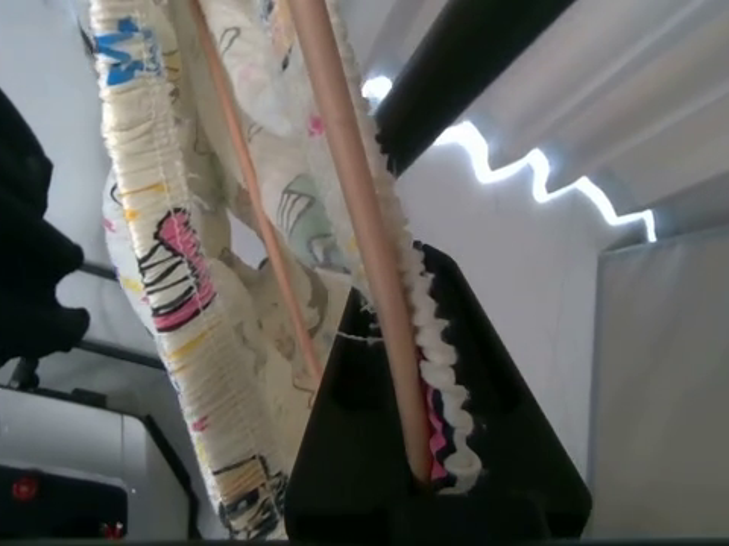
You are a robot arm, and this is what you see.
Estimate how far the surface at (532, 96) lies from the surface at (140, 408) in the physical scene. Answer in centimeters. Digits only.
Answer: 101.6
Tell which is farther away: the surface at (143, 496) or the surface at (140, 408).
Answer: surface at (140, 408)
Tell me how far into the scene the surface at (532, 96) sits, measured from the camera. Answer in centimeters. Digits only.
Answer: 100.0
How much distance separates the camera from the surface at (664, 197), in centimeters? Digits only.
Answer: 119.7
